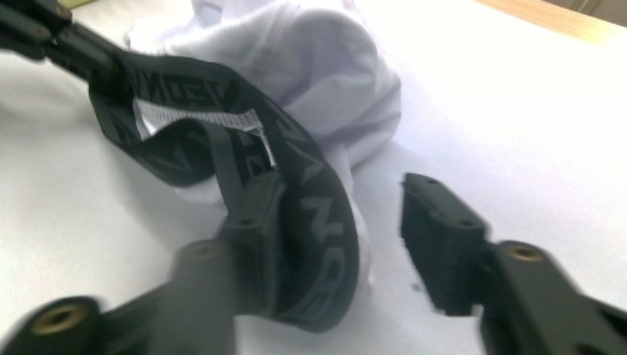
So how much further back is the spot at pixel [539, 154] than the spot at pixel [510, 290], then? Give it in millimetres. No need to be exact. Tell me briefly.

The spot at pixel [539, 154] is farther by 150 millimetres.

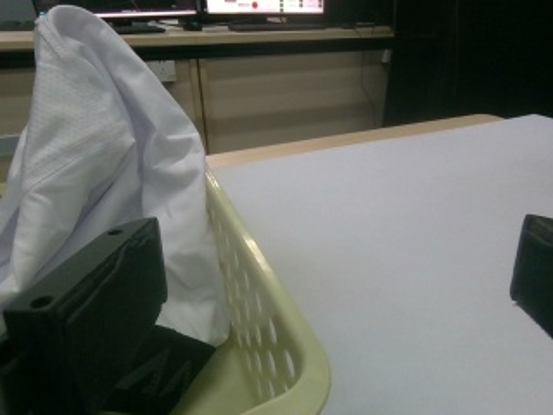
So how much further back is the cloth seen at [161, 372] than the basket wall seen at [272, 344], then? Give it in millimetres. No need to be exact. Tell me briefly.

The cloth seen at [161, 372] is farther by 34 millimetres.

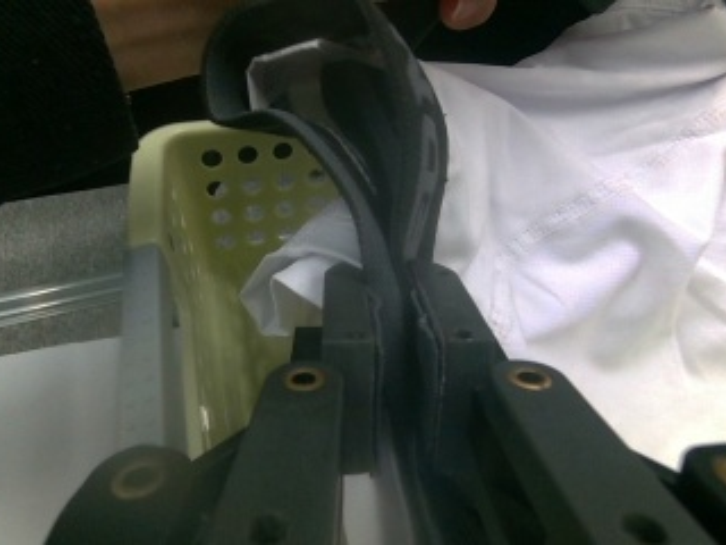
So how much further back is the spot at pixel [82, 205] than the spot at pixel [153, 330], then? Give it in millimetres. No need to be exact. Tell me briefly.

The spot at pixel [82, 205] is farther by 1138 millimetres.

